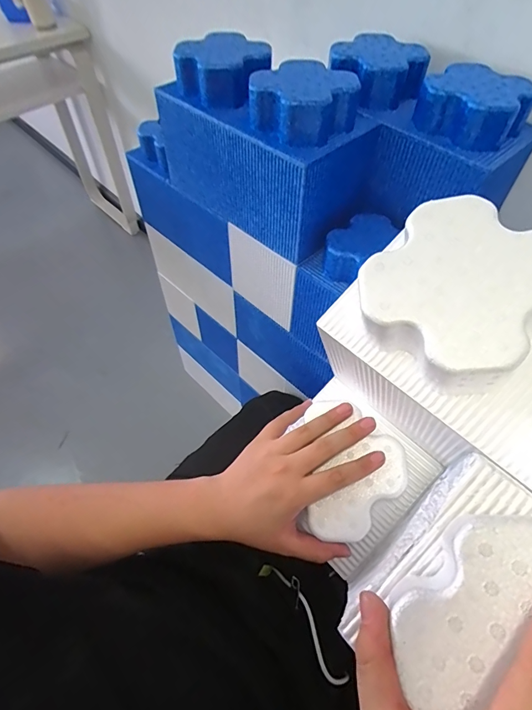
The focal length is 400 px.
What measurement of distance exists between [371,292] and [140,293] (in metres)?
1.529

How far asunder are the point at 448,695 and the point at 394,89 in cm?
61.8

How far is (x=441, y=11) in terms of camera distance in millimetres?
537

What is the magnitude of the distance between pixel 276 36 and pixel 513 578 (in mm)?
913

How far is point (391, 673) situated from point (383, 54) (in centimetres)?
65.6

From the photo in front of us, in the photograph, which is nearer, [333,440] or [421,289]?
[421,289]

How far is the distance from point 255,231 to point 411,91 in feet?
0.937

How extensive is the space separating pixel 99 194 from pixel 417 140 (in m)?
1.831

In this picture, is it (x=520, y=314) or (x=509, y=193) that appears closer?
(x=520, y=314)

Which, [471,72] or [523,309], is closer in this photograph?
[523,309]

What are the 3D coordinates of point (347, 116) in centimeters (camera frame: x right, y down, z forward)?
(10.1, -29.4, 48.8)

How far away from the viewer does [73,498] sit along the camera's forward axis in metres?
0.391

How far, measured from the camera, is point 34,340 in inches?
62.27

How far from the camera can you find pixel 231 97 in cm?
53.4

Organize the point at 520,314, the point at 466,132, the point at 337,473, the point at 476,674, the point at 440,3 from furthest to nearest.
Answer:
1. the point at 440,3
2. the point at 466,132
3. the point at 337,473
4. the point at 520,314
5. the point at 476,674

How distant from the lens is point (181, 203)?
0.743m

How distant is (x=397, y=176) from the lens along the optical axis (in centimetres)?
54.9

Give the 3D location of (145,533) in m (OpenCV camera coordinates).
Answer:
(-0.113, 0.167, 0.370)

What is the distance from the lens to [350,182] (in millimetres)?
557

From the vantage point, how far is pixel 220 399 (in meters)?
1.614

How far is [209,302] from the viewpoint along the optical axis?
1052 millimetres

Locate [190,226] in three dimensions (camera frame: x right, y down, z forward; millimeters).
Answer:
(-146, -247, 762)

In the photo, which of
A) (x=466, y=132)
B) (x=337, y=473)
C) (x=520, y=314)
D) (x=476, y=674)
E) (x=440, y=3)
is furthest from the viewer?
(x=440, y=3)
